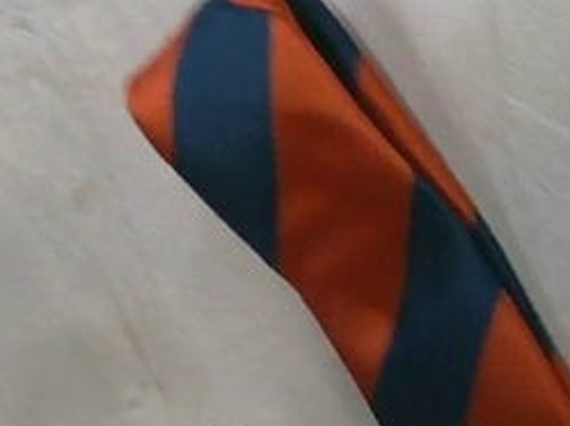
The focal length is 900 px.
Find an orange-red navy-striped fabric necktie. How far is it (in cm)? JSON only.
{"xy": [264, 106], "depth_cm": 14.6}
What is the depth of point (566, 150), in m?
0.155
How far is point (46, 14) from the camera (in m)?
0.202
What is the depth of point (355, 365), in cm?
16.6
